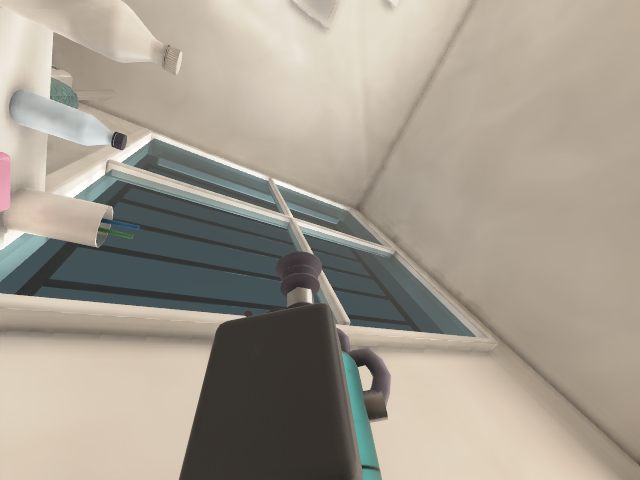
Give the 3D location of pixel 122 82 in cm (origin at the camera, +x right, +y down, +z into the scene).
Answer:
(-112.7, -89.9, 140.3)

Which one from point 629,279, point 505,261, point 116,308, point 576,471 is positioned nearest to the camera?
point 116,308

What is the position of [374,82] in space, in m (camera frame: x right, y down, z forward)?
(0.407, -1.177, 1.837)

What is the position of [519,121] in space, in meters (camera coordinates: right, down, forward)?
(1.065, -0.632, 1.312)

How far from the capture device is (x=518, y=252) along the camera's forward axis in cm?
117.3

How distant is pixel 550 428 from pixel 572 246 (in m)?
0.706

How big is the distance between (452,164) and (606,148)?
68.0cm

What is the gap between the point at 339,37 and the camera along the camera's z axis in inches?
64.04

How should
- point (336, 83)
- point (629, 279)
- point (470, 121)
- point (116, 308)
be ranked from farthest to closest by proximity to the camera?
point (336, 83), point (470, 121), point (629, 279), point (116, 308)

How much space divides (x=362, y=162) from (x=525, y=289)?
1.469 meters

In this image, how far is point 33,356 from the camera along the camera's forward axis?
0.336 metres

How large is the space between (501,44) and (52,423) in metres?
2.353

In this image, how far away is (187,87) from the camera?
1.506 meters

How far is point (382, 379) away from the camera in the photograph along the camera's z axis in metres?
0.083

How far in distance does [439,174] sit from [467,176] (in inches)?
8.03

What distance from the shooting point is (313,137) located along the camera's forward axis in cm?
189.5

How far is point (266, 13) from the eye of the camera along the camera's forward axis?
1452mm

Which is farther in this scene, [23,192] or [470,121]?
[470,121]

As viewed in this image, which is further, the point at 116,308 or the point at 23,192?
the point at 23,192

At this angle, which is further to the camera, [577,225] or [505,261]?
[505,261]

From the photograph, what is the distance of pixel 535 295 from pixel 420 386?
0.834 meters

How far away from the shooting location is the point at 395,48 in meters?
1.767

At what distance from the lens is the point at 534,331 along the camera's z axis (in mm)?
1054
